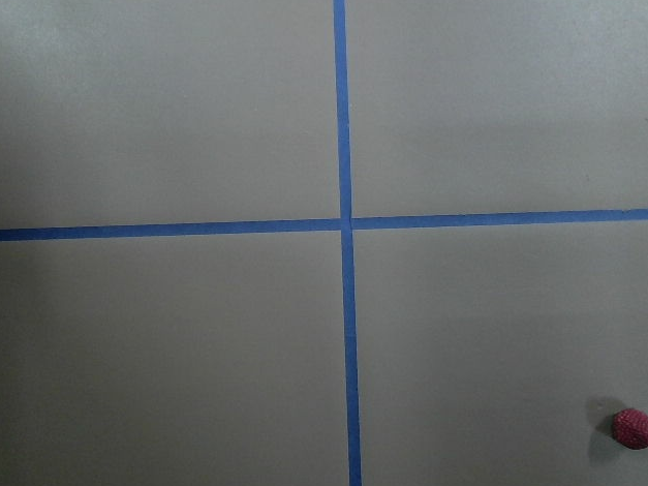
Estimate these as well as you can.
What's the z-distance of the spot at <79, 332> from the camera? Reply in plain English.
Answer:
The camera's distance to the spot at <79, 332> comes out to 40.5 cm.
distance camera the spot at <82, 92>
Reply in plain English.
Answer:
The camera is separated from the spot at <82, 92> by 41.1 cm.
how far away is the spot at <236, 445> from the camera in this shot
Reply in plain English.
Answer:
In camera coordinates, the spot at <236, 445> has a depth of 40.1 cm.
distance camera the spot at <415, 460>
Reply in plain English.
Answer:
Measured from the camera, the spot at <415, 460> is 39.9 cm away.
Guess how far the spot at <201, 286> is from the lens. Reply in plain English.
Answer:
The spot at <201, 286> sits 40.6 cm from the camera.
